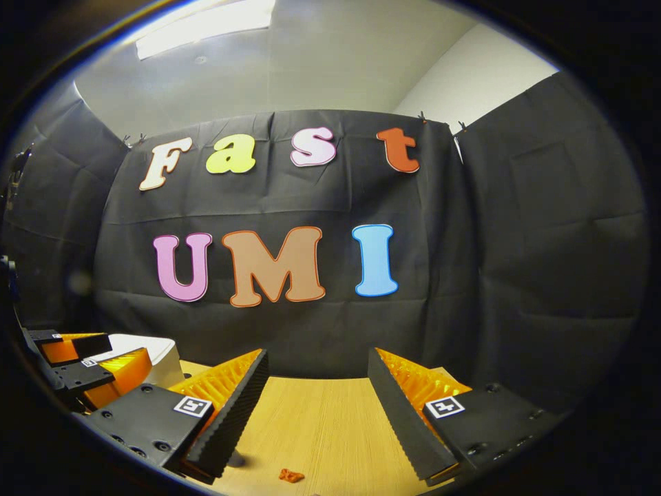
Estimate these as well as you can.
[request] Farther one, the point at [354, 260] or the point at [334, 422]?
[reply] the point at [354, 260]
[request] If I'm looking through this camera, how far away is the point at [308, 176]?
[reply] 32 inches
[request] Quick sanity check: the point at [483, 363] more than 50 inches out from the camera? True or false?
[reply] false
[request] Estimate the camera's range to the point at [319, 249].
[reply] 29 inches
